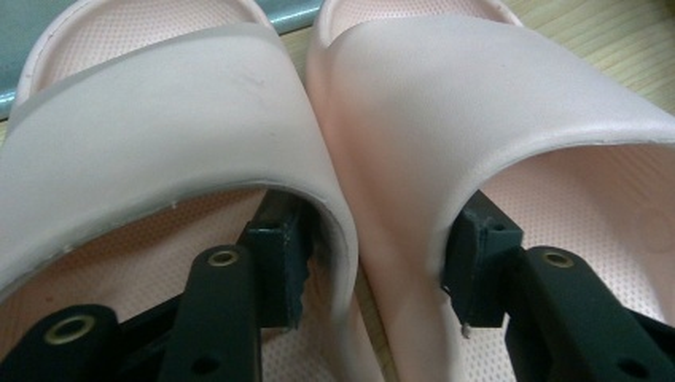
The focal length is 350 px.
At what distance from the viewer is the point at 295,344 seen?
0.358 ft

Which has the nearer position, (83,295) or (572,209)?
(83,295)

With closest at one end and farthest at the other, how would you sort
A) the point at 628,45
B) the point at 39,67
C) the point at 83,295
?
the point at 83,295 → the point at 39,67 → the point at 628,45

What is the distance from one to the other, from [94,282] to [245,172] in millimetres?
79

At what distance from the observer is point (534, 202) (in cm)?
15.2

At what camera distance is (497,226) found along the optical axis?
0.075 meters

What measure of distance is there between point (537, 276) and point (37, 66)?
0.594ft

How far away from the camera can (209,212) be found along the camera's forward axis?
0.138 m

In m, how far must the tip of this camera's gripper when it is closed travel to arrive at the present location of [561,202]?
0.095

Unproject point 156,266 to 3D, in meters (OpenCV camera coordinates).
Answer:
(-0.065, 0.027, 0.123)

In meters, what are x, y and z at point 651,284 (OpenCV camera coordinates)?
(0.119, 0.035, 0.130)

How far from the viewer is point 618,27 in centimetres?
21.3

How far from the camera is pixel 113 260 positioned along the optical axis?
0.393ft

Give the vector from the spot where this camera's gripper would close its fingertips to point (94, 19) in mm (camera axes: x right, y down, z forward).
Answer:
(-115, -82, 35)

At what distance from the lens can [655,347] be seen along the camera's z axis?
0.050 m

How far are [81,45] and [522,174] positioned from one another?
0.200m

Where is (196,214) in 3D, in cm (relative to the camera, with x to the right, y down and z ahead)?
(-5.6, 0.9, 13.7)

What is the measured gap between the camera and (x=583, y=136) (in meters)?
0.081

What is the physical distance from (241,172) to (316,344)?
65 millimetres

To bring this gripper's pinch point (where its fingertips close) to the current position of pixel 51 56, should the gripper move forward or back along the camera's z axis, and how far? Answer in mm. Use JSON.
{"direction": "forward", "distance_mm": 24}

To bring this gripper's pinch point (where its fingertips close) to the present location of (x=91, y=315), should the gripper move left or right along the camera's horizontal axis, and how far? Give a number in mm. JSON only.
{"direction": "left", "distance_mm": 52}

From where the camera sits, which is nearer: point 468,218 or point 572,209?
point 468,218

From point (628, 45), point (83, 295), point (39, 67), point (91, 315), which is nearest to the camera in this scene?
point (91, 315)

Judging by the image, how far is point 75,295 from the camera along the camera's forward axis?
0.361 feet

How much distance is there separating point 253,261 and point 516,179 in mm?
131

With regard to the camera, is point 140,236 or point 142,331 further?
point 140,236

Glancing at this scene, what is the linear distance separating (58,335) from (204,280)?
0.076 ft
